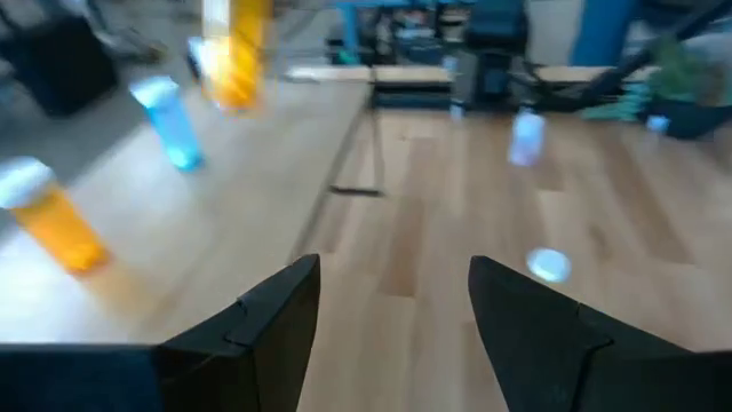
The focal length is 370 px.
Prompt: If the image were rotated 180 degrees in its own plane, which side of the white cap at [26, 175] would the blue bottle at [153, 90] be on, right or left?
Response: left

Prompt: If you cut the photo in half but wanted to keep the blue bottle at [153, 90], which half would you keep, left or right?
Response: left

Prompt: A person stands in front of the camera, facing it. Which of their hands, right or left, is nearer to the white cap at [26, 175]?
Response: right

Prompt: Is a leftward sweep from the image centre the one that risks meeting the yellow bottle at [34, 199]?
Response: yes

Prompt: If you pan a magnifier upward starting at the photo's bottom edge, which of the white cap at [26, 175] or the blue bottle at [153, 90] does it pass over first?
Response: the white cap

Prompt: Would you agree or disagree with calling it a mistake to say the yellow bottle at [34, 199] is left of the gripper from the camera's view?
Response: disagree

